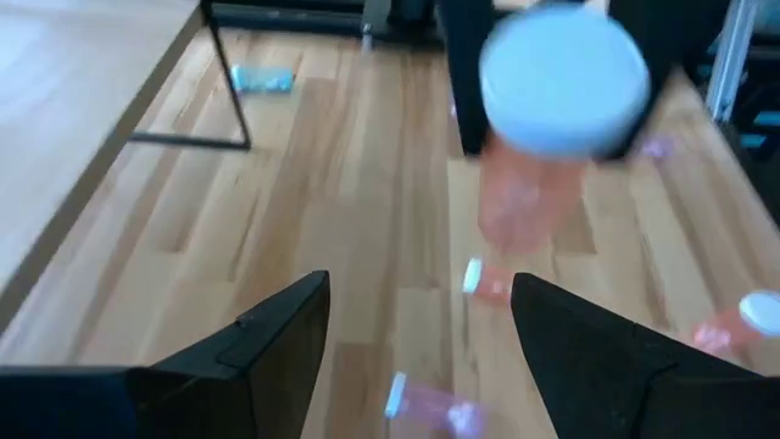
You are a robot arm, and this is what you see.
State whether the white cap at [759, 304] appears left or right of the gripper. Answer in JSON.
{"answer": "right"}
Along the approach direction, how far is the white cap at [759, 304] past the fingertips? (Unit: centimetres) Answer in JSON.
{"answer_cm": 13.2}
